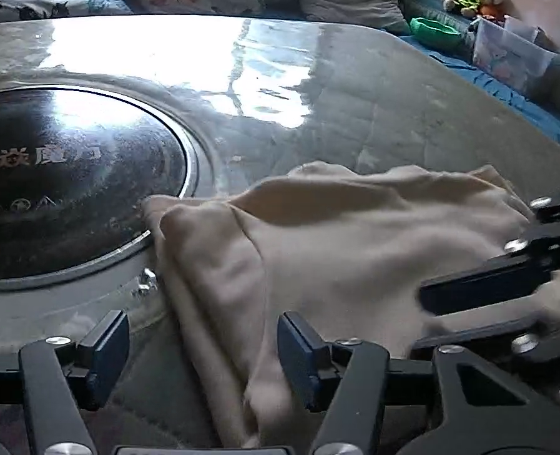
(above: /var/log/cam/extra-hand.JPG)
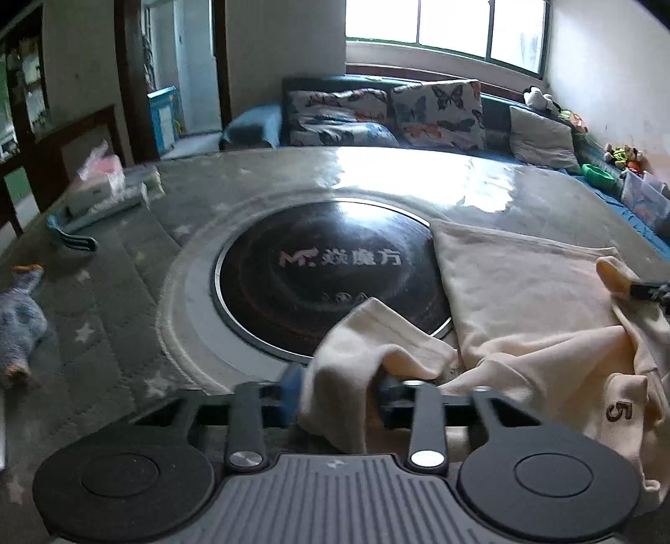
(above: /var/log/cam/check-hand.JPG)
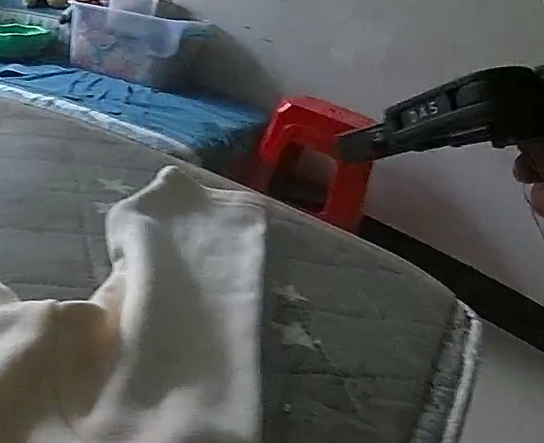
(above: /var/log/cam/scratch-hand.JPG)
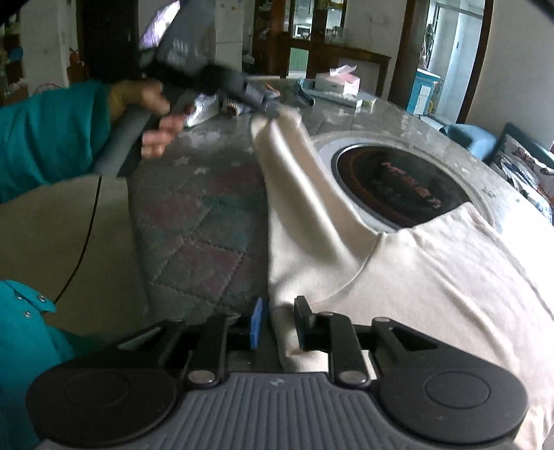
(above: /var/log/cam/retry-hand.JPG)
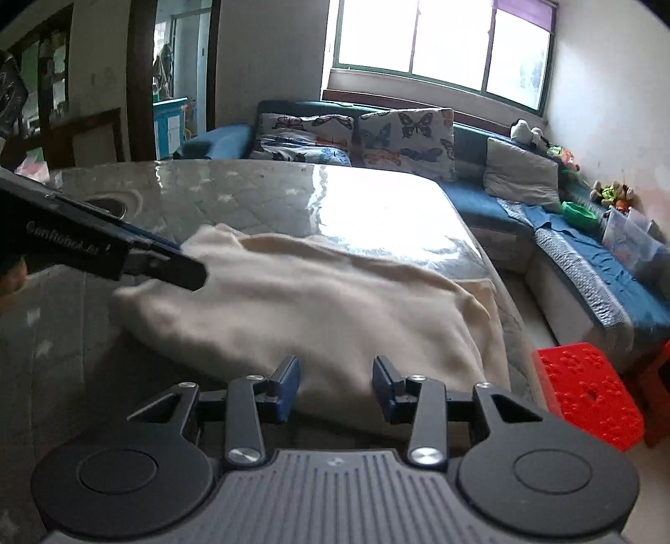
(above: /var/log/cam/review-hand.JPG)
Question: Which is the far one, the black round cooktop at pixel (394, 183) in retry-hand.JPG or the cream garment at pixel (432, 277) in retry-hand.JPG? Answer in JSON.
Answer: {"result": "black round cooktop"}

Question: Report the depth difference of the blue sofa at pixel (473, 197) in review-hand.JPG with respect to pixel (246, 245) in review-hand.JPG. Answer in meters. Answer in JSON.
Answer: {"result_m": 1.343}

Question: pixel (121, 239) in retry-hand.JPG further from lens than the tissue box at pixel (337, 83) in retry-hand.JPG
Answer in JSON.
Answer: {"result": true}

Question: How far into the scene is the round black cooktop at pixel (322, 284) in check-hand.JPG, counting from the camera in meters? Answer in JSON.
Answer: {"result_m": 0.258}

